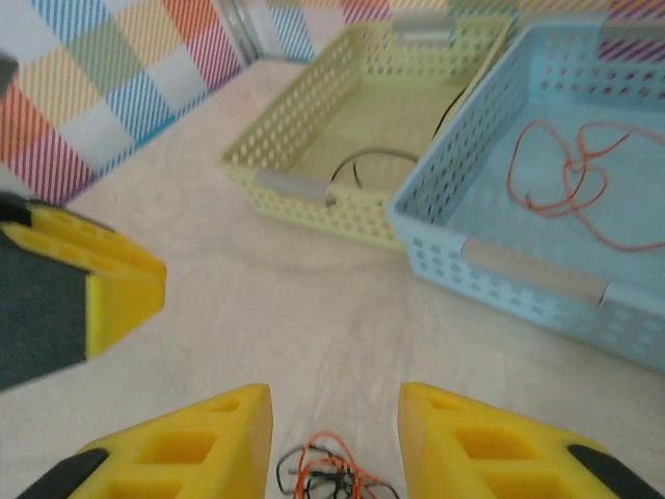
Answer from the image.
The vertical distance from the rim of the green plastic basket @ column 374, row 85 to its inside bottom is 79 millimeters.
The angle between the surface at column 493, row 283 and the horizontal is 85 degrees.
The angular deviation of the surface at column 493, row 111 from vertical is 2 degrees.
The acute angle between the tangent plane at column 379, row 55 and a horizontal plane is 85 degrees.
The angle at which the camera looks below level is 47 degrees.
